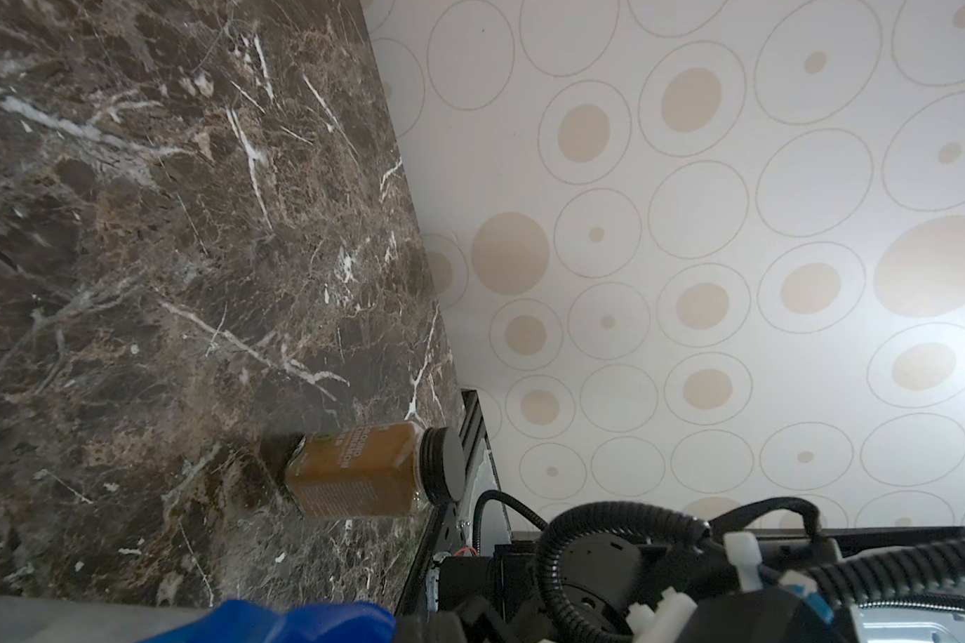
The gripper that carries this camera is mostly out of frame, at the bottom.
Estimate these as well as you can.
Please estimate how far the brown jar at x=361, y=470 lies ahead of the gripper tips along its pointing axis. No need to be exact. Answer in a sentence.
The gripper's remaining advance to be level with the brown jar at x=361, y=470 is 6 in.
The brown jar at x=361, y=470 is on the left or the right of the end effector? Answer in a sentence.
Relative to my fingers, the brown jar at x=361, y=470 is on my left.
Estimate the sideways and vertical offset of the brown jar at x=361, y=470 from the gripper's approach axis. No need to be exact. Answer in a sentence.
Aligning the claw with the brown jar at x=361, y=470 in the tool frame takes 1 in left and 3 in down.
